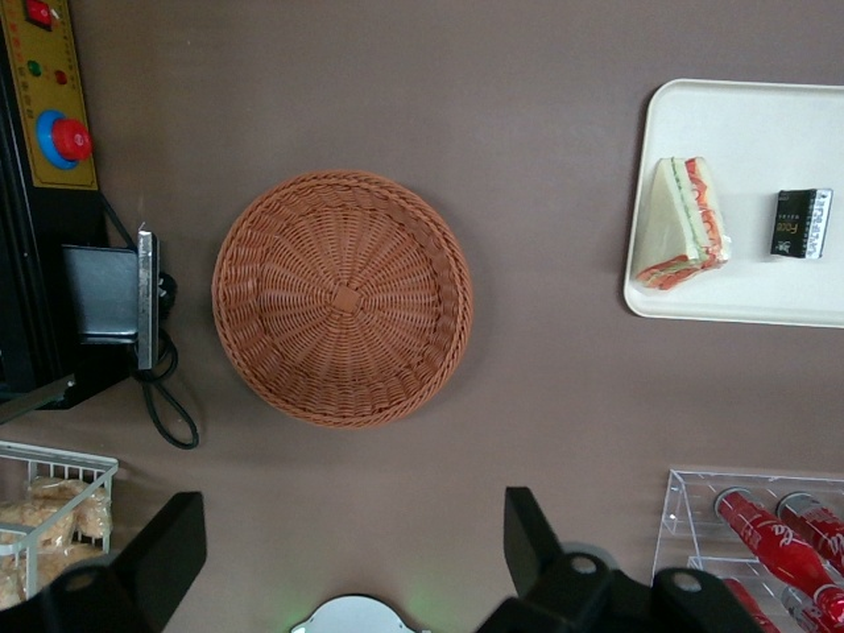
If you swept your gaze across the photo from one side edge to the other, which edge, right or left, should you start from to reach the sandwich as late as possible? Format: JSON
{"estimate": "left"}
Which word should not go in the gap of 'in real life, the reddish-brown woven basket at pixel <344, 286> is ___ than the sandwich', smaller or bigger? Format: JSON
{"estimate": "smaller"}
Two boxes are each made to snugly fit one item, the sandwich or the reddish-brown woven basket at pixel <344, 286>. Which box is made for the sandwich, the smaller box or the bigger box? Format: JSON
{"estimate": "the smaller box"}
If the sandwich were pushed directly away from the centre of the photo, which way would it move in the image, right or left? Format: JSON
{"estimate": "right"}
